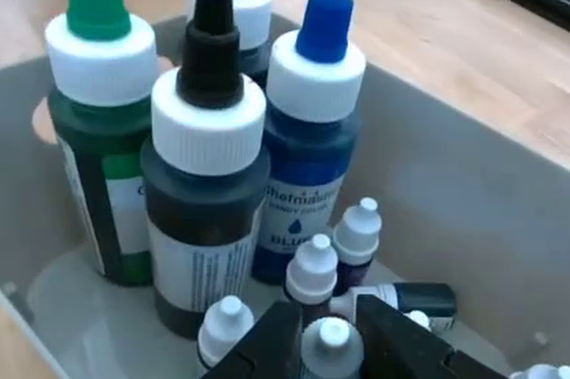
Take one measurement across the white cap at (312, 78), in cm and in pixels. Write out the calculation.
Actual size ≈ 2.6 cm
Edge pixels: (269, 70), (359, 88)
Size in pixels = √((359 − 269)² + (88 − 70)²) = 92 px
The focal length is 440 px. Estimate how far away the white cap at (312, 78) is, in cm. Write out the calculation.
Distance from the camera = focal length × actual size ÷ size in pixels = 440 × 2.6 ÷ 92 = 12.4 cm
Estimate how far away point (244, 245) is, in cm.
13.4
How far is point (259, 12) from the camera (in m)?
0.14
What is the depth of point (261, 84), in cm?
15.8
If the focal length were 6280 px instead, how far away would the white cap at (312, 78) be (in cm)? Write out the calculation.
Distance from the camera = focal length × actual size ÷ size in pixels = 6280 × 2.6 ÷ 92 = 177.5 cm
